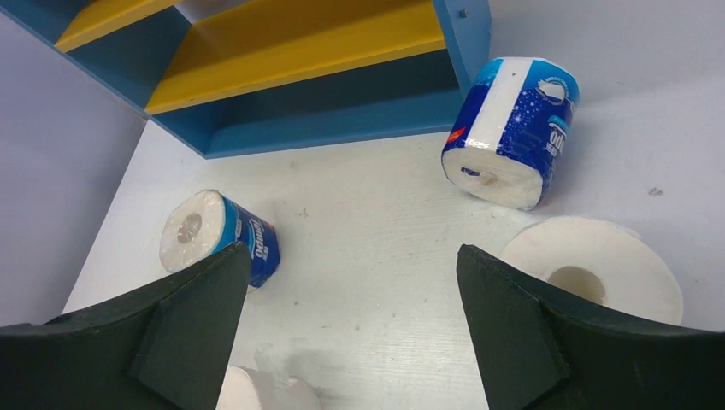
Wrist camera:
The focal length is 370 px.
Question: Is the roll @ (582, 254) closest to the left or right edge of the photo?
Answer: right

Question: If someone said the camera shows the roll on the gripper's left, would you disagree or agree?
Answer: disagree

